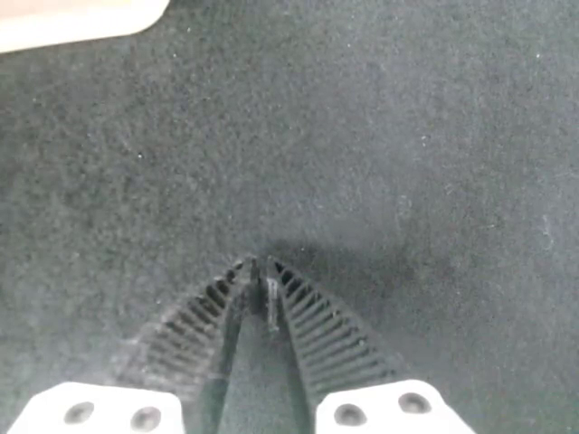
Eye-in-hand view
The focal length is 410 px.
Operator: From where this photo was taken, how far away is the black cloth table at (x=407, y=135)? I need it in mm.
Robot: about 139 millimeters
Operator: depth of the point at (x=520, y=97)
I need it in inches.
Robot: about 5.6 inches
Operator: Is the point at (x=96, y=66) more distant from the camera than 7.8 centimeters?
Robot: yes
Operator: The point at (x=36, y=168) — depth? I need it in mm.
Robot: about 127 millimeters
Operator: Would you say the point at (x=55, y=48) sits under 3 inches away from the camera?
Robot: no
